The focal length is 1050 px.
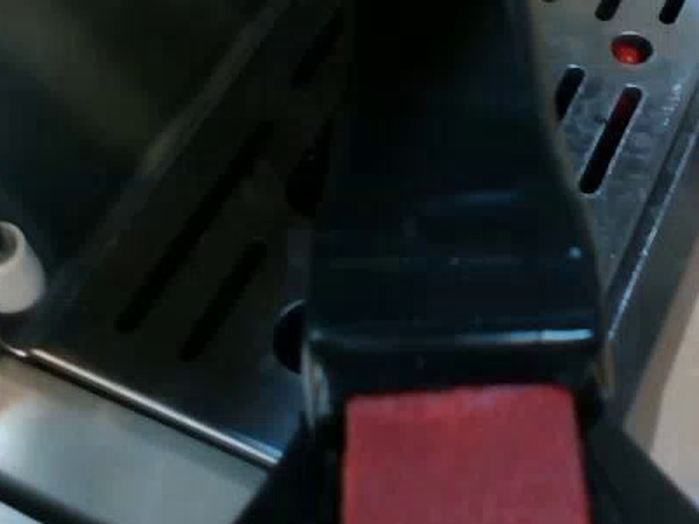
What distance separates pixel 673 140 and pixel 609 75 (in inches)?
0.98

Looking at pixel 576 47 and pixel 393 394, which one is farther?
pixel 576 47

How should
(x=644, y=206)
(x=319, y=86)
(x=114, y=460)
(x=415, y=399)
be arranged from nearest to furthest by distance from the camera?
(x=415, y=399) < (x=114, y=460) < (x=644, y=206) < (x=319, y=86)

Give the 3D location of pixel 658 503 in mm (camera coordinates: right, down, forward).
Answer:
(27, 21, 91)

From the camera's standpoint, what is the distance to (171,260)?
24.5cm

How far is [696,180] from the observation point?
0.255 meters

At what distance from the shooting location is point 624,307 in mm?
235

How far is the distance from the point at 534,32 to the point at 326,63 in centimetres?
16.9

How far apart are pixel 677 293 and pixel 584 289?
0.535 ft

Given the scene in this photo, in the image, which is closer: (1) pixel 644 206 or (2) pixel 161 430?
(2) pixel 161 430

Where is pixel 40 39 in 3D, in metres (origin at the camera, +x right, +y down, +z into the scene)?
(-0.058, -0.042, 0.204)

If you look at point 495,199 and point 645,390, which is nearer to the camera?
point 495,199

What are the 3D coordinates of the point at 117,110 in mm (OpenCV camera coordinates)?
(-51, -33, 237)

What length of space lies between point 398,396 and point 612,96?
197mm

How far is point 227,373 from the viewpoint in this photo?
0.228 metres

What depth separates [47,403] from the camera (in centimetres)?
22.8

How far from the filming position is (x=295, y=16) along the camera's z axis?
0.284 meters

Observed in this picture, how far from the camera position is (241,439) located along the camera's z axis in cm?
22.0

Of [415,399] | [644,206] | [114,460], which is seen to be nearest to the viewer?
[415,399]

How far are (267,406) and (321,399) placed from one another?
0.137 m

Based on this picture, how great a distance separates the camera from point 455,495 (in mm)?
83

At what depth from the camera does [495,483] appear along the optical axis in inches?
3.29

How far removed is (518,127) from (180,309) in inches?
5.85
